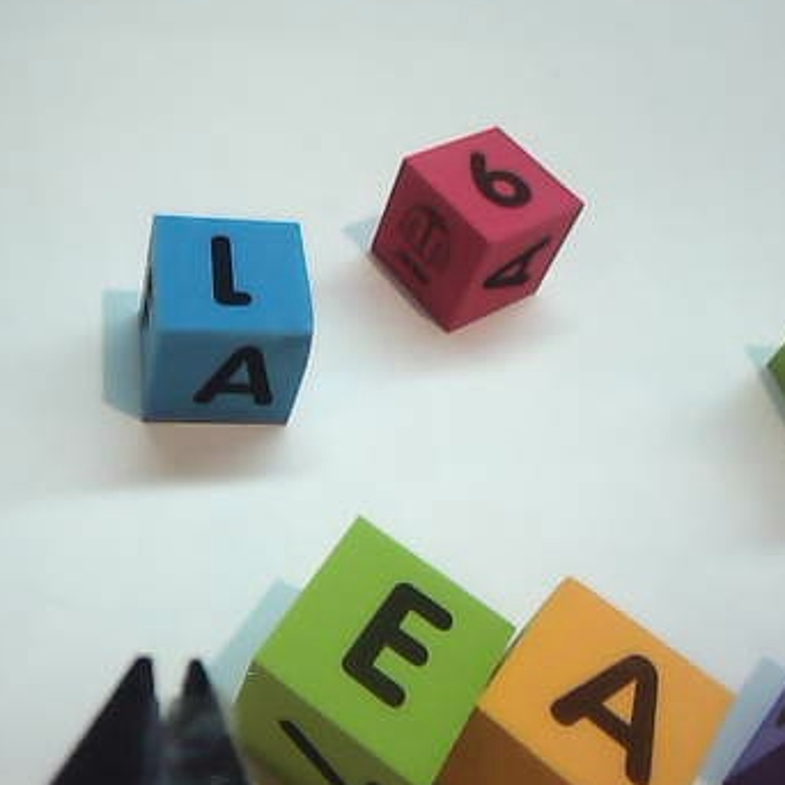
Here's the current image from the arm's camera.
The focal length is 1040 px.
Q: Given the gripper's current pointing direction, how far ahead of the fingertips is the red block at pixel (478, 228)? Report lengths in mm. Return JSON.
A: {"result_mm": 271}
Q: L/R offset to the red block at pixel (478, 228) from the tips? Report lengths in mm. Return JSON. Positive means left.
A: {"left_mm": -82}
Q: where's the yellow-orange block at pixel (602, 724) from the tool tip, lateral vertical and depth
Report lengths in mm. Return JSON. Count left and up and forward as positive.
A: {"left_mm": -89, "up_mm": -137, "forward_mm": 106}
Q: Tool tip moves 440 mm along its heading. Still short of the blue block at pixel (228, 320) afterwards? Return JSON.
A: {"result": false}
